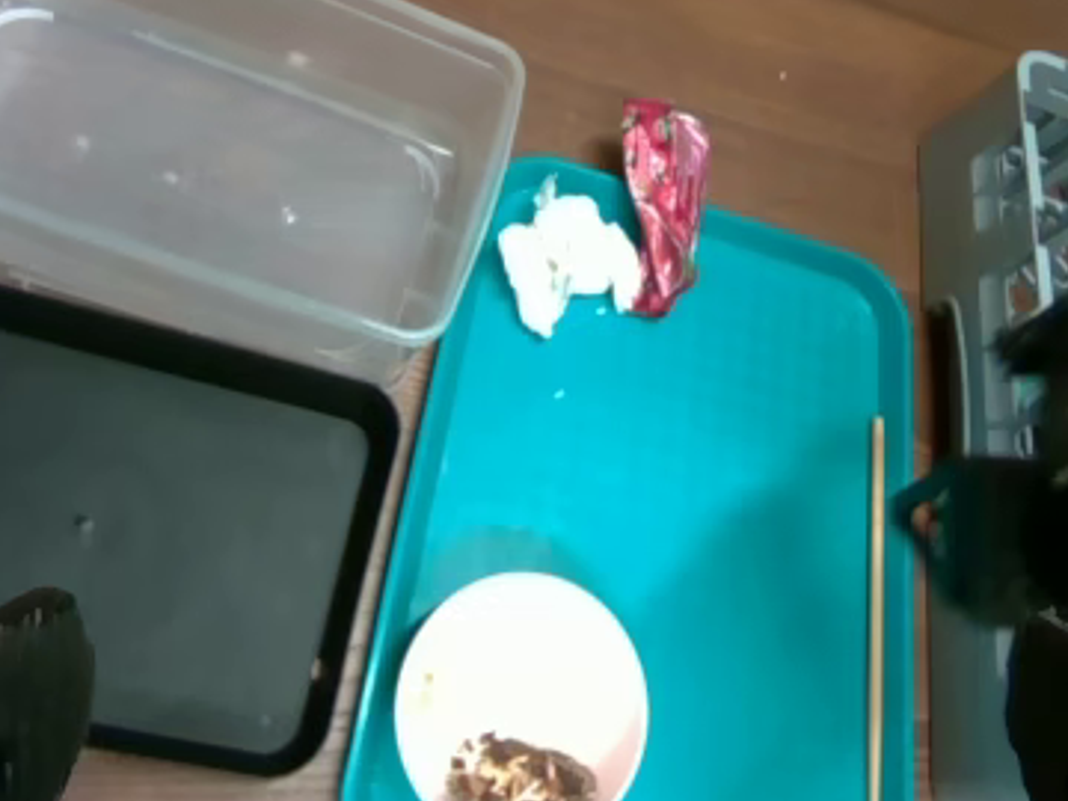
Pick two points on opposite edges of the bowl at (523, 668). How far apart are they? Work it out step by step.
Real size ≈ 12.2 cm
Opposite edges: (396, 703), (648, 703)
Apparent size = 648 - 396 = 252 px
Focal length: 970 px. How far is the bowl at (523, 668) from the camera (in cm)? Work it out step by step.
Distance from the camera = focal length * real size / apparent size = 970 * 12.2 / 252 = 47.0 cm
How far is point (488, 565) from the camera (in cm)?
51.0
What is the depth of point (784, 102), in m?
0.713
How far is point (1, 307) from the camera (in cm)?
46.9
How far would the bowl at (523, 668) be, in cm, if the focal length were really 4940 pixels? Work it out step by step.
Distance from the camera = focal length * real size / apparent size = 4940 * 12.2 / 252 = 239.2 cm
